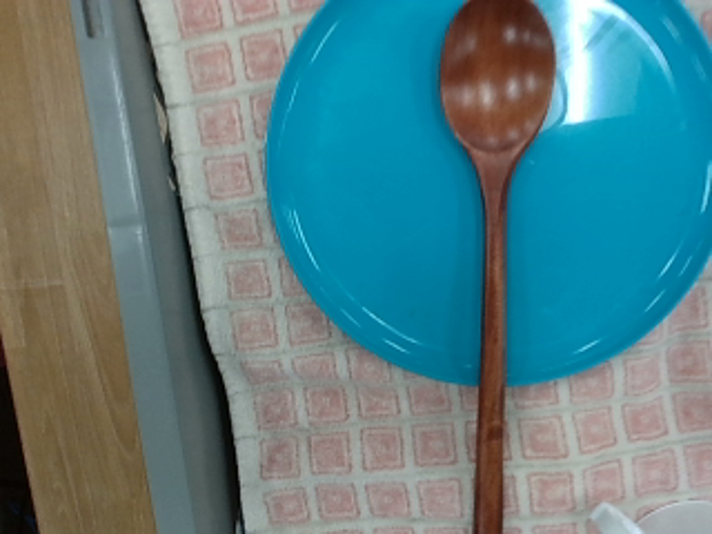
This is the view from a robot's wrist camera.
Query: Along the viewing direction, how far away is the pink checkered cloth at (312, 423)? Report lengths in millimeters. Just the number.
Result: 291
Query: Of the spot at pixel (325, 417) and the spoon at (495, 134), which lies nearer to the camera?
Result: spoon at (495, 134)
Query: What's the distance to the spot at pixel (139, 421) from the camera position? Report lengths in millimeters. Just the number.
Result: 264
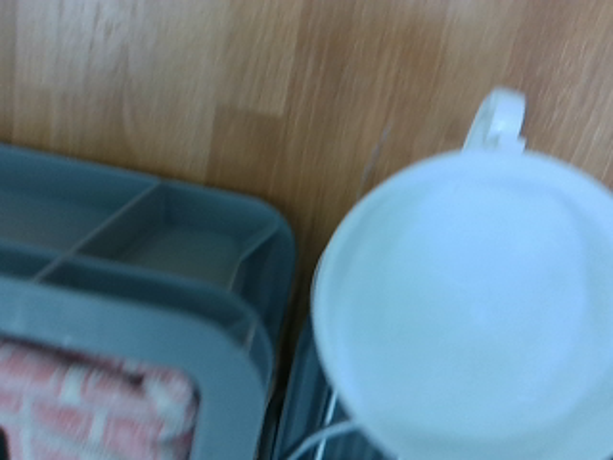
Query: Along the viewing direction, how far away is the mug at (470, 307)? Report lengths in millimeters. Just the number.
Result: 118
Query: Of the spot at pixel (520, 430) and the spot at pixel (71, 183), which lies nearer to the camera?
Result: spot at pixel (520, 430)
Query: What's the distance to the spot at pixel (456, 69) from the camera position? Report lengths in millimeters. Just the number.
Result: 229
